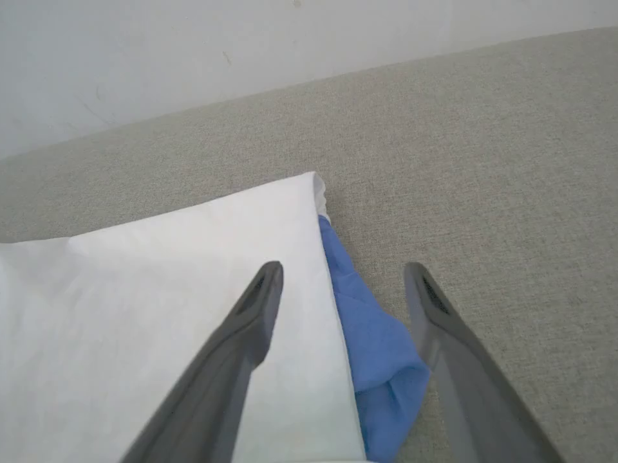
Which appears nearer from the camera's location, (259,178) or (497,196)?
(497,196)

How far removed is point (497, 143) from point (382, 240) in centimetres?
13.0

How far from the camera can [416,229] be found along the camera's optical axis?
20.2cm

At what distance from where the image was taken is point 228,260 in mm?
219

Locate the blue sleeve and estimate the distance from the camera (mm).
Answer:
(379, 360), 154 mm

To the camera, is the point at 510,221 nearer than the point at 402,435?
No

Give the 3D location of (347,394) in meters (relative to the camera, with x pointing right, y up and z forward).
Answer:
(0.018, -0.077, 0.149)

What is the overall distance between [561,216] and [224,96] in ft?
1.714

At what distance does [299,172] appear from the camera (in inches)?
10.43

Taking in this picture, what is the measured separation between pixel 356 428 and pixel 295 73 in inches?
20.18

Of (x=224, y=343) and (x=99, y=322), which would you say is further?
(x=99, y=322)

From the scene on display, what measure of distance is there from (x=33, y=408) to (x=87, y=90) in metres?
0.518

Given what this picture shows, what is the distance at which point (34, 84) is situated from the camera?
0.527m

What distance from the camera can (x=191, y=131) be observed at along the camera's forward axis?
0.368 meters

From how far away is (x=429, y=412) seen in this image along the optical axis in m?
0.147

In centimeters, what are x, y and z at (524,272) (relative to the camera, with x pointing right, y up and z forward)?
(12.3, -2.4, 16.8)

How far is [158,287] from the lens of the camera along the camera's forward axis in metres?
0.213

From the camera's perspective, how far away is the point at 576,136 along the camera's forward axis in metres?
0.223
